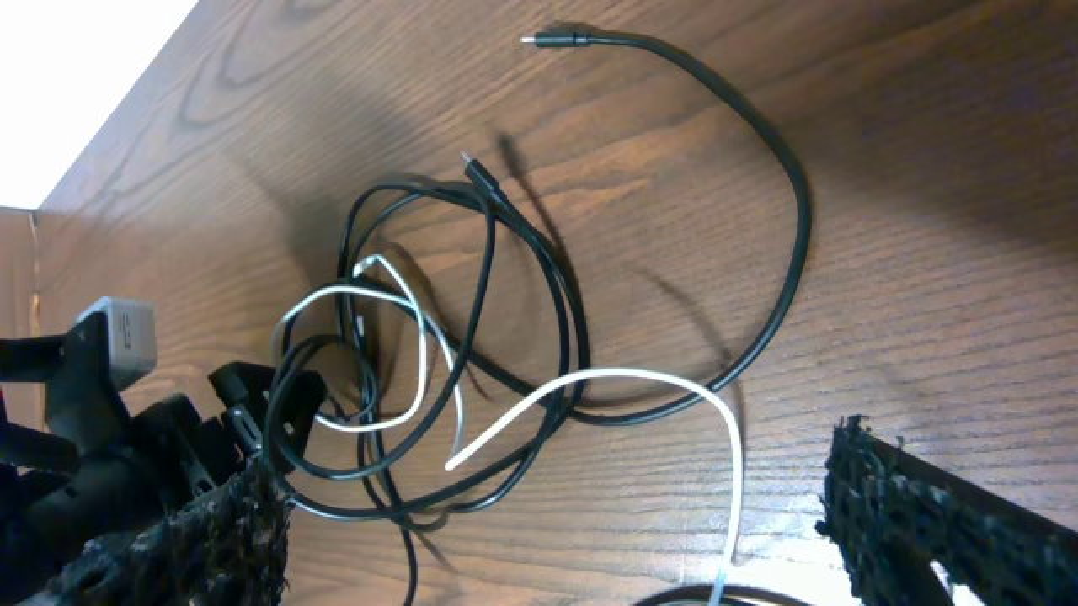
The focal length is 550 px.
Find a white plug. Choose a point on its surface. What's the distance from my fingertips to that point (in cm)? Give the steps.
Where the fingertips would meet: pixel (532, 500), depth ≈ 9.5 cm
White plug: pixel (132, 337), depth ≈ 29.1 cm
Forward = object depth - fingertip depth = 29.1 - 9.5 = 19.6 cm
Right of the fingertips ≈ -21.5 cm
Down from the fingertips ≈ -1.5 cm
Distance = √(forward² + right² + down²) = √(19.6² + (-21.5)² + (-1.5)²) = 29.1 cm
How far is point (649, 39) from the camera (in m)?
0.24
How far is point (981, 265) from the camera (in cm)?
17.6
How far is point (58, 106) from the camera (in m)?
0.62
